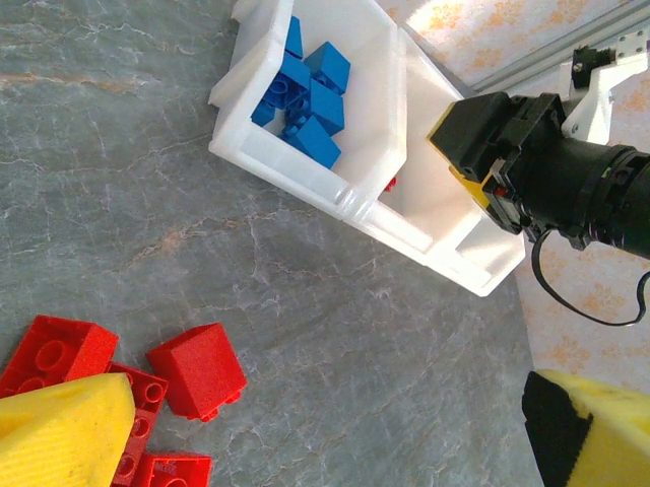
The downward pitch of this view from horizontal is 42 deg.
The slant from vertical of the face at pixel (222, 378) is 89 deg.
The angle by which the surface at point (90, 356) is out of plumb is 58 deg.
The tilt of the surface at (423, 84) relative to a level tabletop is 78 deg.
